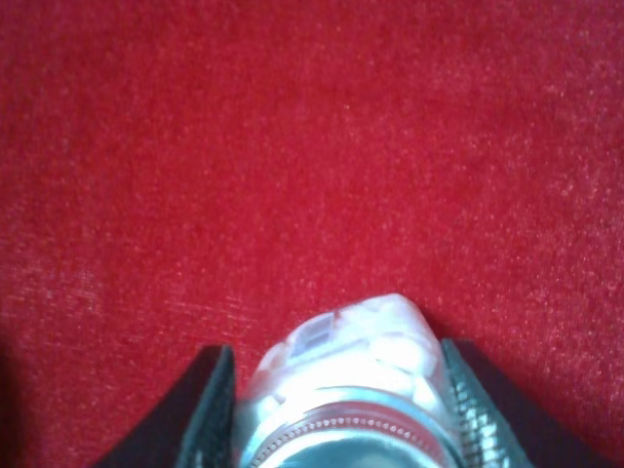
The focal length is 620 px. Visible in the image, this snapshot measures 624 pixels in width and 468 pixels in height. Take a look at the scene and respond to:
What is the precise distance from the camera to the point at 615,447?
0.164m

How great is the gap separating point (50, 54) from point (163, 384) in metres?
0.092

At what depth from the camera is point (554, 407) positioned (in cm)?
16.5

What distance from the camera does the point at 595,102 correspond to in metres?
0.167

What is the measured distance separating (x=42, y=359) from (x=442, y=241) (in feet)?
0.358

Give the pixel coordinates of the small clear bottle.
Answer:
(342, 368)

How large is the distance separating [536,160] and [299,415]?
0.341 ft

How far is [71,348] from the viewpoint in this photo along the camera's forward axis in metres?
0.165

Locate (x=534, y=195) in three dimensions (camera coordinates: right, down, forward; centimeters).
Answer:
(5.9, -1.0, 16.6)

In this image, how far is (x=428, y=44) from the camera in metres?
0.167

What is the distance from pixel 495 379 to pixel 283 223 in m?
0.080

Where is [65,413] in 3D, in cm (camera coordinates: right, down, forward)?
(-6.4, 4.7, 16.4)

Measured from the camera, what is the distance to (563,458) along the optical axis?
7.5 cm

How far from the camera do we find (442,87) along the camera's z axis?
0.167 metres

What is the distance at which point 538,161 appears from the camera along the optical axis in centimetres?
16.6
